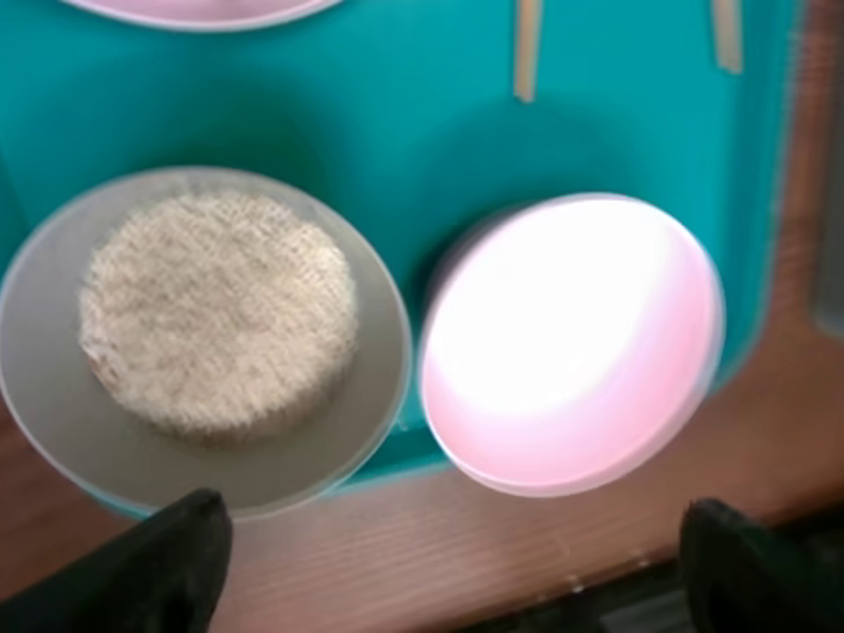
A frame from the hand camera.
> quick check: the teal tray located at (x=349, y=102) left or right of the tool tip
Left
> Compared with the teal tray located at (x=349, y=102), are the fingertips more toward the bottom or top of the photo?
Bottom
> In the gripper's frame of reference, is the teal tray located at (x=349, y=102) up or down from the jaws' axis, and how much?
Up by 52 mm
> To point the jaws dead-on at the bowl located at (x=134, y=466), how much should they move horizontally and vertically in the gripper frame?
Left by 115 mm, down by 64 mm
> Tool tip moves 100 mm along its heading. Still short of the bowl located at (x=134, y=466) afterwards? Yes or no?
No
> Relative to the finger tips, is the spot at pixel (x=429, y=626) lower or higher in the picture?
Lower
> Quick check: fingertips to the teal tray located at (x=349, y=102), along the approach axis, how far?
144 mm
